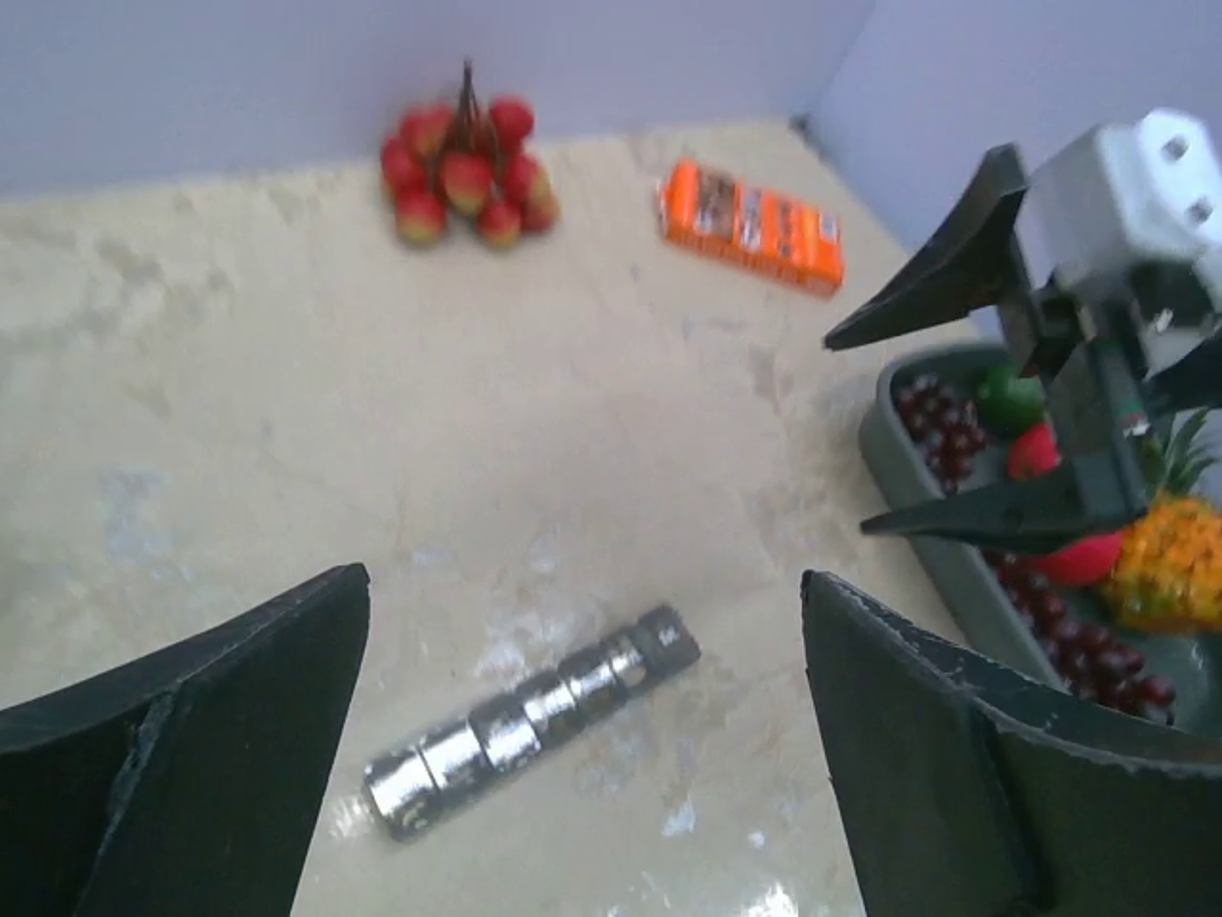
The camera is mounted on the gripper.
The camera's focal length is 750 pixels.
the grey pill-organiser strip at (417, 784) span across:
4cm
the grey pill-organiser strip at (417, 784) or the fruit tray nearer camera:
the grey pill-organiser strip
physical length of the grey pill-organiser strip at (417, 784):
20cm
